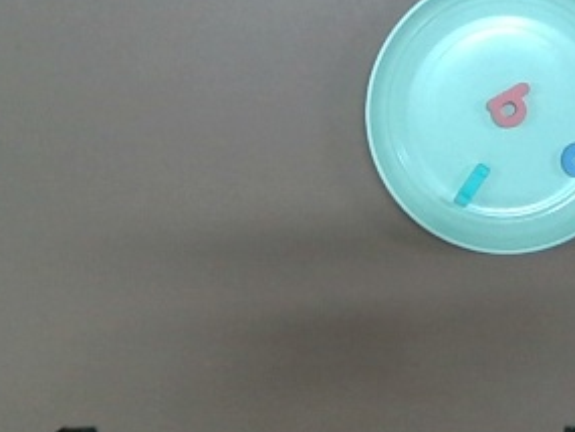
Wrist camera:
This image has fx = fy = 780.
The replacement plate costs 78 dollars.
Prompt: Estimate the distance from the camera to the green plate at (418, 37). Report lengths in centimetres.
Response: 52.6 centimetres.

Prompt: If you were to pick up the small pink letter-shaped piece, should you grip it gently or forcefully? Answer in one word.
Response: Gently

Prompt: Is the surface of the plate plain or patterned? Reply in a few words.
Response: Plain, with no pattern

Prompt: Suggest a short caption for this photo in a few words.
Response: Small colourful pieces on a plate

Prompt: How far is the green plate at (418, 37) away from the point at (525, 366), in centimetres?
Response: 25.9 centimetres.

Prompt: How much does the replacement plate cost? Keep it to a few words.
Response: 78 dollars

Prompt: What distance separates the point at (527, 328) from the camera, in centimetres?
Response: 57.7 centimetres.

